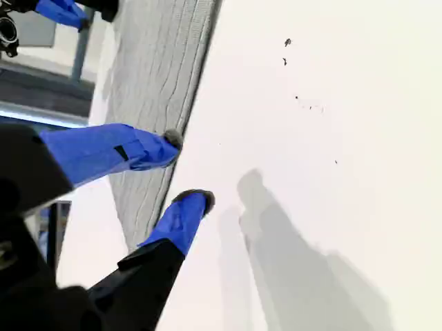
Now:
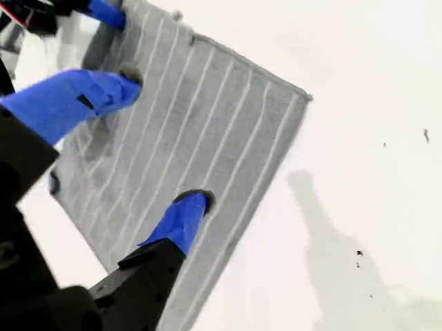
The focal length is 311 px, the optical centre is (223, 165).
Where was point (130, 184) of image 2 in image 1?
[132, 112]
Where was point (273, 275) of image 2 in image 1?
[214, 135]
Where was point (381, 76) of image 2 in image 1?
out of view
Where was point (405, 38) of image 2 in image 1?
out of view
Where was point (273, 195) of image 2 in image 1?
[216, 38]
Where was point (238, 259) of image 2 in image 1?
[190, 137]
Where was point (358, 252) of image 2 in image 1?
[289, 43]
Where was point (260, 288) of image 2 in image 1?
[203, 160]
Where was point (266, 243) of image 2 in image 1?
[210, 101]
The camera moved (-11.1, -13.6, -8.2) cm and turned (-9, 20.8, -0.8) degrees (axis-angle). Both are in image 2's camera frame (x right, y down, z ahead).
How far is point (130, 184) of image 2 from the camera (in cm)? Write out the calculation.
Match in image 1: (132, 112)
Lens distortion: small
With the camera's turn undone = (132, 112) rotated by (9, -20.8, 0.8) degrees = (-20, 40)
Shift in x = -20 - 130 = -150 px
Pixels from centre = -20 - 223 = -243 px
Depth = (focal length * move right - pixels from centre * move ahead) / shift = (311 * (-11.1) - (-243) * (-8.2)) / (-150) = (-3452.1 - 1992.6) / (-150) = -5444.7 / (-150) = 36.3 cm
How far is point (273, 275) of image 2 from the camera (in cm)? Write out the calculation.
Match in image 1: (214, 135)
Lens distortion: small
With the camera's turn undone = (214, 135) rotated by (9, -20.8, 0.8) degrees = (93, 78)
Shift in y = 78 - 275 = -197 px
Pixels from centre = 78 - 165 = -87 px
Depth = (focal length * move down - pixels from centre * move ahead) / shift = (311 * (-13.6) - (-87) * (-8.2)) / (-197) = (-4229.6 - 713.4) / (-197) = -4943 / (-197) = 25.1 cm
